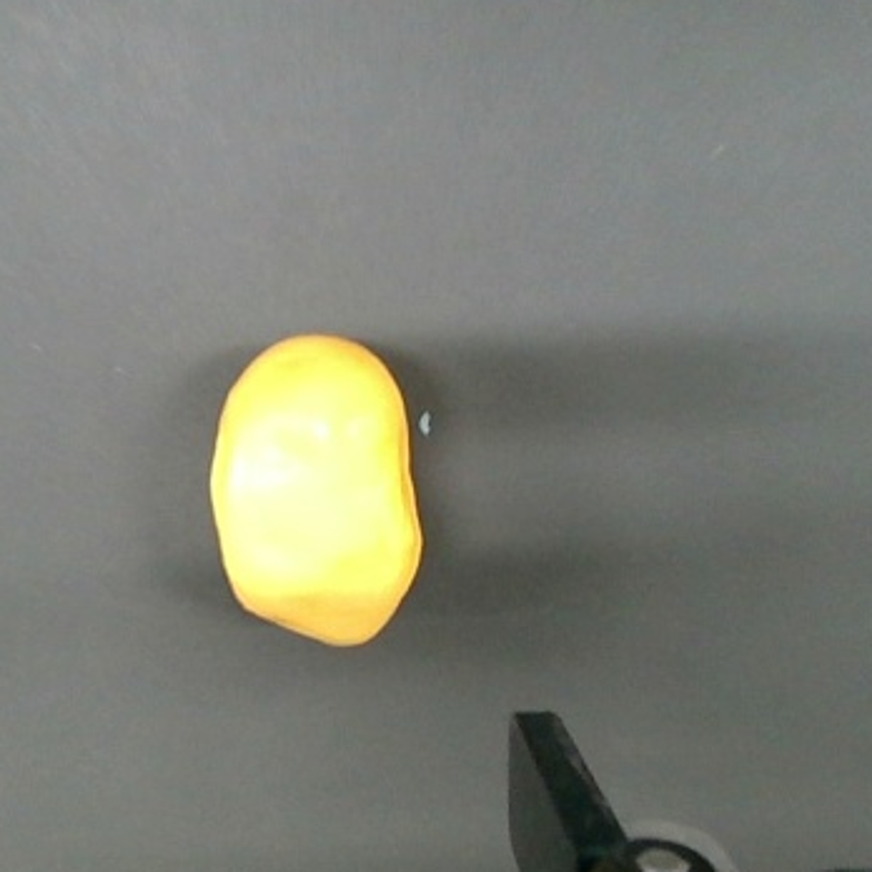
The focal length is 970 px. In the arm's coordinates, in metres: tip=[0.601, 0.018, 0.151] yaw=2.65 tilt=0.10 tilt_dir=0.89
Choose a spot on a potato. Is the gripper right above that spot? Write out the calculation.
Potato: pixel (316, 489)
Going straight down, the gripper lands at: (276, 565)
Error right in the image ≈ 0.011 m
Error up in the image ≈ 0.022 m
Image right, in the arm's axes = (cos(yaw), sin(yaw)) = (cos(2.65), sin(2.65)) = (-0.882, 0.472)
Image up, in the arm's axes = (-sin(yaw), cos(yaw)) = (-0.472, -0.882)
Move = error right × image right + error up × image up = 0.011 × (-0.882, 0.472) + 0.022 × (-0.472, -0.882) = (-0.020, -0.014) m
Goal = tip + move = (0.601, 0.018) + (-0.020, -0.014) = (0.581, 0.004) m
Length of the move = √((-0.020)² + (-0.014)²) = 0.024 m
Lined up (within 0.02 m)? 0.024 ≥ 0.02, so no
